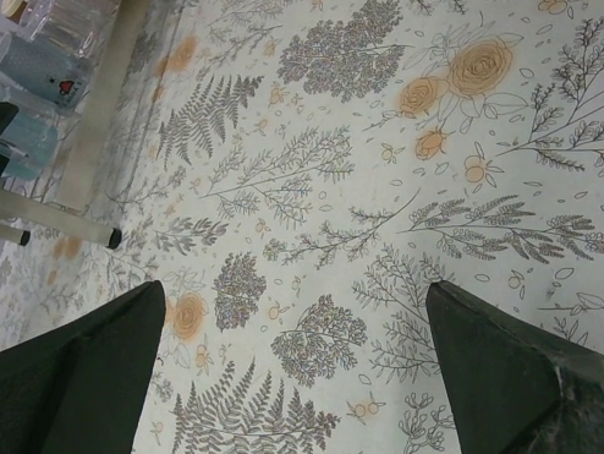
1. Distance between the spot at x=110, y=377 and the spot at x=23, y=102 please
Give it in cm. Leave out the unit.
56
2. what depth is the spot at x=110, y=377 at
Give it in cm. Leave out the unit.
11
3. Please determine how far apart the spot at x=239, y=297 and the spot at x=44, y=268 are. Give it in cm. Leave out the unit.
38
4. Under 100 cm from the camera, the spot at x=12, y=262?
Yes
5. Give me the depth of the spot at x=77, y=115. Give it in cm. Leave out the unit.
59
